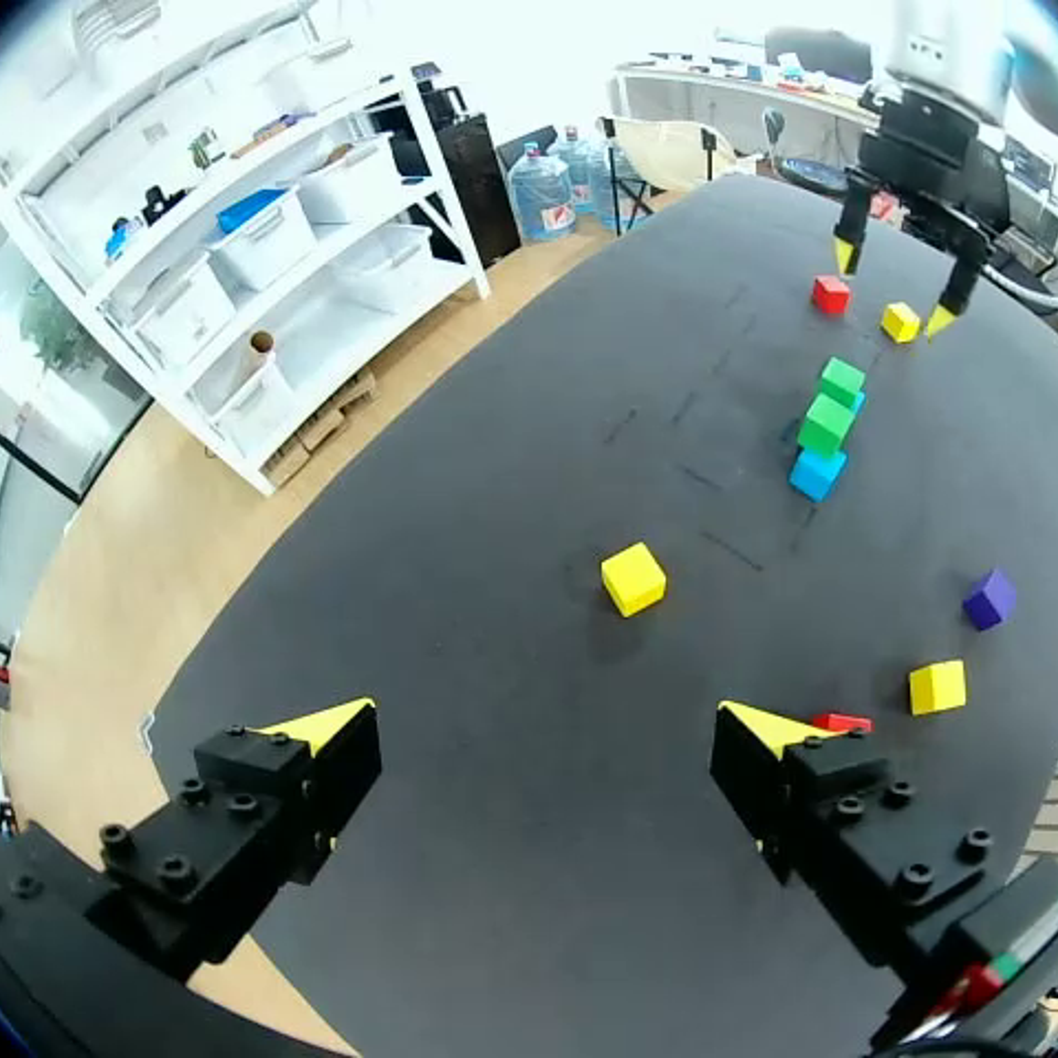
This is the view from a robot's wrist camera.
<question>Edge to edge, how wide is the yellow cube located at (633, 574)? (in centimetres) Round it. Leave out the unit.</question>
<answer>3</answer>
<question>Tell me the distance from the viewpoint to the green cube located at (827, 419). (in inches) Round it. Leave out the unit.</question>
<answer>10</answer>
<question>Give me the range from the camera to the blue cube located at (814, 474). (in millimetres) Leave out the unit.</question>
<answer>286</answer>
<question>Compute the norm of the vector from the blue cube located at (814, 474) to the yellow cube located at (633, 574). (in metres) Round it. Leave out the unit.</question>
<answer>0.15</answer>
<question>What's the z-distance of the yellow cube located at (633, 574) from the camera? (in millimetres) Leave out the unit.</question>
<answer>277</answer>
